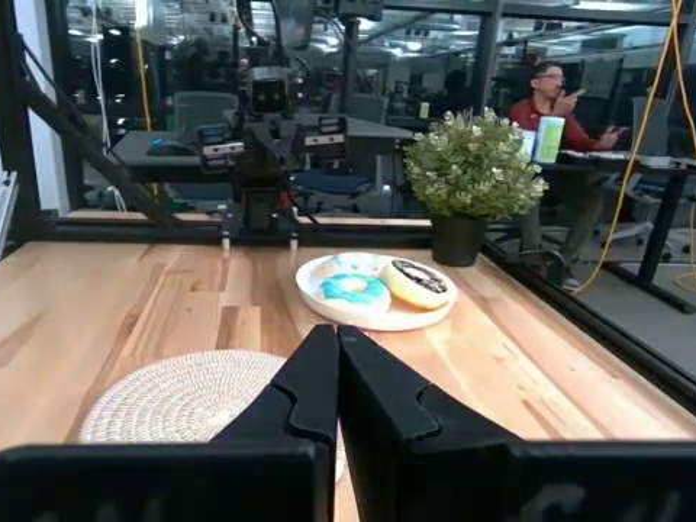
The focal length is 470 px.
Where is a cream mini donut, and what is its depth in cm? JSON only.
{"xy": [418, 287], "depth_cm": 52.7}
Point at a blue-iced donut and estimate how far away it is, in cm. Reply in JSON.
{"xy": [355, 292], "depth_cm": 52.4}
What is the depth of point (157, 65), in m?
3.293
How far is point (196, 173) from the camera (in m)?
1.098
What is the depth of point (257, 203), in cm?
73.7
